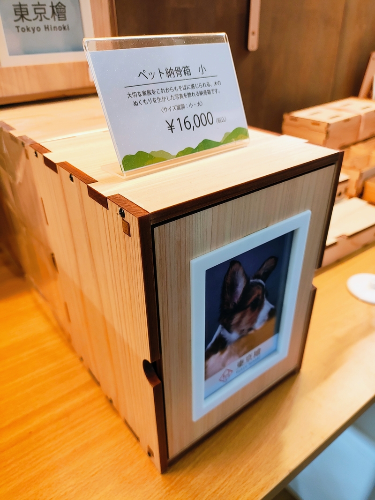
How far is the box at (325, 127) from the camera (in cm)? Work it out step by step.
Opposite edges: (283, 116), (358, 134)
Actual size: about 14.9 cm
Size in pixels = sqrt((358 - 283)^2 + (134 - 116)^2) = 77 px
Focal length: about 360 px
Distance = focal length * actual size / size in pixels = 360 * 14.9 / 77 = 69.7 cm
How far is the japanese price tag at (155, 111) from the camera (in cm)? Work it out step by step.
Opposite edges: (125, 36), (162, 164)
Actual size: about 7.9 cm
Size in pixels = sqrt((162 - 125)^2 + (164 - 36)^2) = 133 px
Distance = focal length * actual size / size in pixels = 360 * 7.9 / 133 = 21.4 cm
